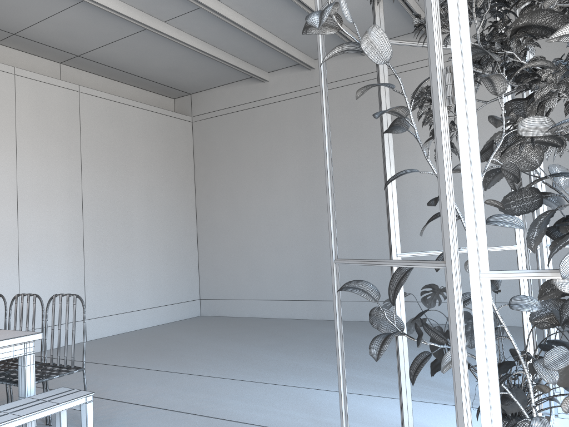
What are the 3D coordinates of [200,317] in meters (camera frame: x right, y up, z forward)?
(-1.58, -1.94, 9.24)

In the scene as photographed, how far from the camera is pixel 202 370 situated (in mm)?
5118

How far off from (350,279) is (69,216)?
436 cm

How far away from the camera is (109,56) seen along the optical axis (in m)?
7.66

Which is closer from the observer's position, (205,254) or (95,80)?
(95,80)

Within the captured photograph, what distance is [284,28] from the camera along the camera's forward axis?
7.02m

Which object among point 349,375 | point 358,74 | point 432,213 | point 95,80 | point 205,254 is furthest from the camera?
point 205,254

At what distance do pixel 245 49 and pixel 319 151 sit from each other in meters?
1.99

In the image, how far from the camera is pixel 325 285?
805 cm

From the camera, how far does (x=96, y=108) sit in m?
7.79

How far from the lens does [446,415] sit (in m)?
3.45

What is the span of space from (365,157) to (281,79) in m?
2.14

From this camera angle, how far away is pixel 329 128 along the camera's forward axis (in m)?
2.13

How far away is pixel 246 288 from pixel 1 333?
19.5 ft

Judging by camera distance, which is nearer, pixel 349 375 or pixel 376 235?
pixel 349 375

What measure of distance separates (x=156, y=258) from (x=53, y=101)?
3030 mm

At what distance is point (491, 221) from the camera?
5.11 ft

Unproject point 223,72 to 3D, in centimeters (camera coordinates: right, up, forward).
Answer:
(-107, 247, 860)

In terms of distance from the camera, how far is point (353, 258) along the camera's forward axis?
781 centimetres

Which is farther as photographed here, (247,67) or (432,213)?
(247,67)

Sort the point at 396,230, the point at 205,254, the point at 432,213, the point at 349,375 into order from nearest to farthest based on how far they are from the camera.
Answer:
the point at 396,230 → the point at 349,375 → the point at 432,213 → the point at 205,254

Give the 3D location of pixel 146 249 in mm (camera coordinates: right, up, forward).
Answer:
(-2360, -612, 8420)

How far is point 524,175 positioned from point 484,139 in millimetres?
718
